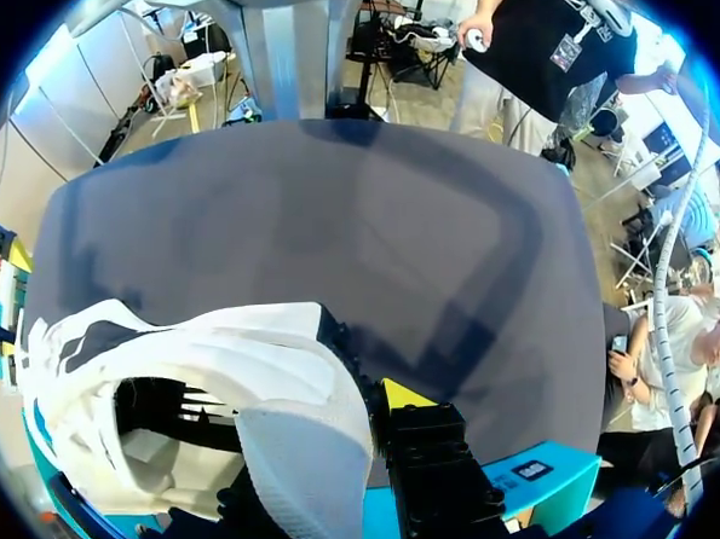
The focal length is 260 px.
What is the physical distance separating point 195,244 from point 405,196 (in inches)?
13.85

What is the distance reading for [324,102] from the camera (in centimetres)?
74.1

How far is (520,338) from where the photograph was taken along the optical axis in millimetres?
358

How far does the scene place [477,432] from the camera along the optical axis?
12.08 inches

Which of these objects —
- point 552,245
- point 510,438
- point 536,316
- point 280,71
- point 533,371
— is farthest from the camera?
point 280,71

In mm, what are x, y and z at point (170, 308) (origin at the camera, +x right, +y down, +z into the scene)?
(-294, 56, 312)

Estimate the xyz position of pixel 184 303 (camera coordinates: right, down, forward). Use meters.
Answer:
(-0.265, 0.048, 0.318)

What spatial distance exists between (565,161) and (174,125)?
3.273 meters

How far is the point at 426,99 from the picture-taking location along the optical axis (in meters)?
1.637

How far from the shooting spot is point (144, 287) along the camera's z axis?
12.40 inches

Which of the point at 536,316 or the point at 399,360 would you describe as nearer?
the point at 399,360

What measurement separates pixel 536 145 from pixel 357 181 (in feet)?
2.671

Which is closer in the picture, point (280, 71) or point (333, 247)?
point (333, 247)

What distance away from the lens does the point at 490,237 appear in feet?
1.332

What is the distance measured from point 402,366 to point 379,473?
16.6 cm

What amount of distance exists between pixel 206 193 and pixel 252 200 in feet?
0.312

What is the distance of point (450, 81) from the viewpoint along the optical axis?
179.8cm

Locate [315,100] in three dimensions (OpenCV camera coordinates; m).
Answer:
(-0.148, -0.560, 0.705)

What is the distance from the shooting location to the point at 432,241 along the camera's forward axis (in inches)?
15.31

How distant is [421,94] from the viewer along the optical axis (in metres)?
1.651

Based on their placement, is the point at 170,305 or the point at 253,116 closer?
the point at 170,305

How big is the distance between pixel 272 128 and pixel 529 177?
0.567 meters

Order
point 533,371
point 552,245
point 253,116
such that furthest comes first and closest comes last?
point 253,116 → point 552,245 → point 533,371
